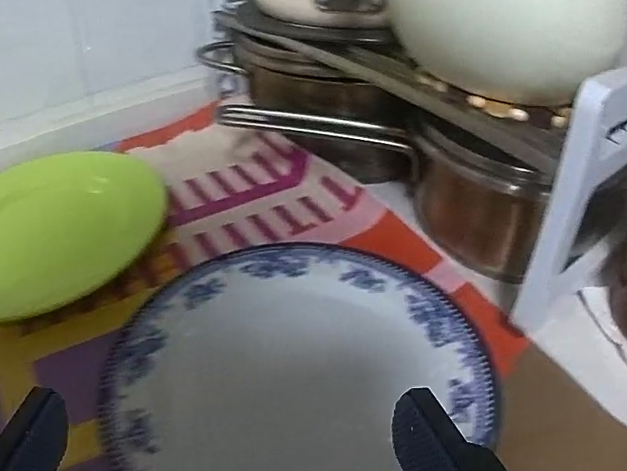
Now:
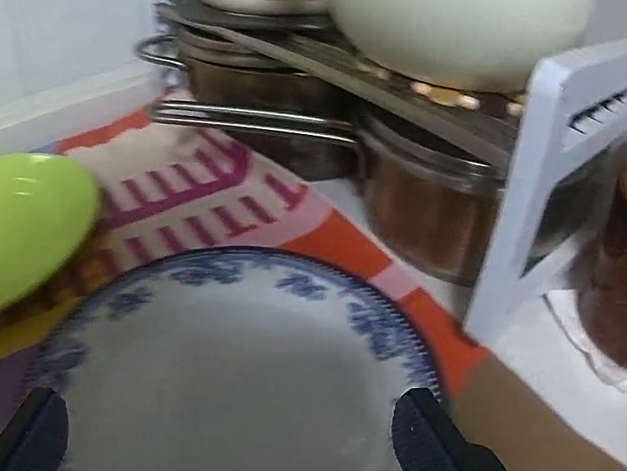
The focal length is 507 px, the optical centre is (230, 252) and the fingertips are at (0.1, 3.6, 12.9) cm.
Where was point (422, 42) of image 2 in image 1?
[477, 60]
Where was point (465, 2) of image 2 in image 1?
[518, 27]
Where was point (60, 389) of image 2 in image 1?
[140, 373]
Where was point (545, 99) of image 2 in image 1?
[588, 114]
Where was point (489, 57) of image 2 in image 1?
[537, 75]
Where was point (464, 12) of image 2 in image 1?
[516, 35]
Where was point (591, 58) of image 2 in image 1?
out of view
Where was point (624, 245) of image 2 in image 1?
out of view
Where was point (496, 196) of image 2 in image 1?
[541, 200]
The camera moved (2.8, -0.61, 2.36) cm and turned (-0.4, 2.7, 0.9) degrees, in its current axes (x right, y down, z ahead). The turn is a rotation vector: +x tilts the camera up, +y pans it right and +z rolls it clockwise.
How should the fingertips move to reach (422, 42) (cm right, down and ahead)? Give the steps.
Match in image 1: (477, 60)
Lens distortion: too large to triangulate
Depth by eye: about 20.4 cm
Right of the camera: about 8.7 cm
Down from the camera: about -9.5 cm
Offset = (right, down, depth) - fingertips = (8.7, -9.5, 20.4) - (0.1, 3.6, 12.9) = (8.6, -13.1, 7.5) cm
Between the fingers? no
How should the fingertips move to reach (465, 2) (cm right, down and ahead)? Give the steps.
Match in image 1: (518, 27)
Lens distortion: too large to triangulate
Depth by eye: about 17.7 cm
Right of the camera: about 9.9 cm
Down from the camera: about -10.4 cm
Offset = (right, down, depth) - fingertips = (9.9, -10.4, 17.7) - (0.1, 3.6, 12.9) = (9.8, -14.0, 4.8) cm
Between the fingers? no
